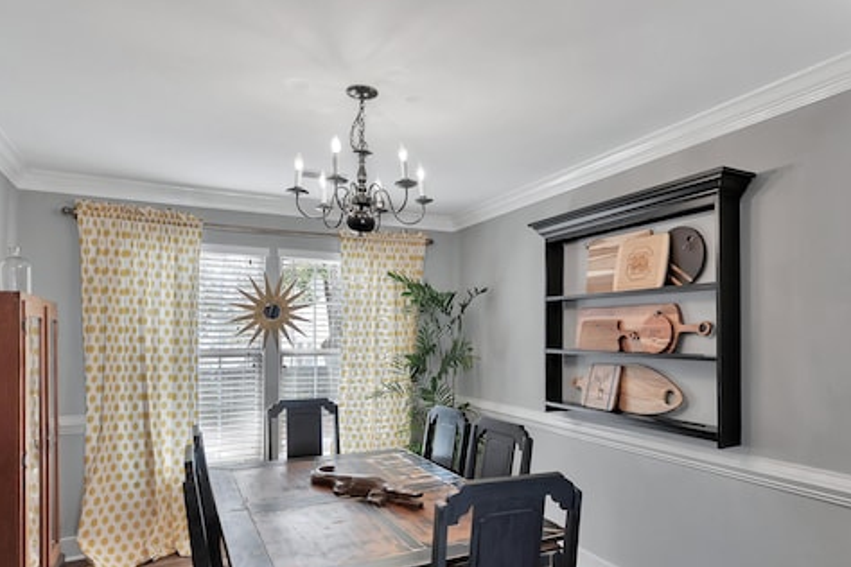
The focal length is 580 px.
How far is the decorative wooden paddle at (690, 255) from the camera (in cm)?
292.0
